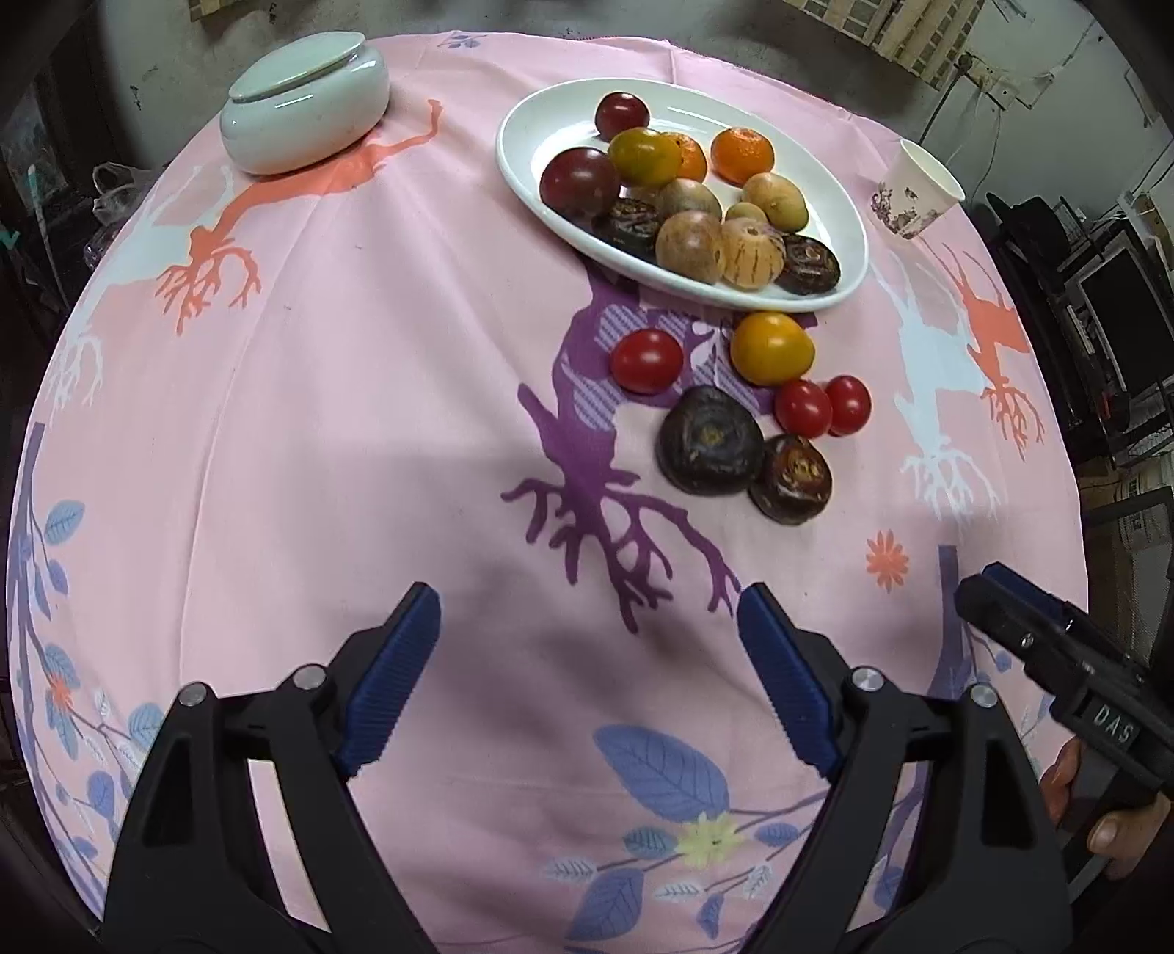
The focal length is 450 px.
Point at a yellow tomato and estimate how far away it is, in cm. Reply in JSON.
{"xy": [772, 352], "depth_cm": 19.5}
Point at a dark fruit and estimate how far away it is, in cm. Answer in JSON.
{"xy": [706, 442], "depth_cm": 18.1}
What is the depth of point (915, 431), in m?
0.233
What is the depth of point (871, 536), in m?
0.205
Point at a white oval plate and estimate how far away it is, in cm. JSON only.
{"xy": [552, 120], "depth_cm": 25.0}
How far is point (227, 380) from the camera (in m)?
0.172
